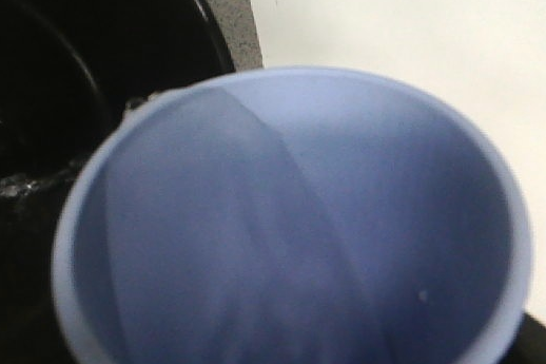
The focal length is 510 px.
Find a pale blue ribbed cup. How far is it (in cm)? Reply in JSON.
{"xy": [292, 247], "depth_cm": 14.1}
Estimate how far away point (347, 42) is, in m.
0.37
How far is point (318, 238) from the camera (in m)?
0.14
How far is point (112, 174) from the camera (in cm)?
10.5
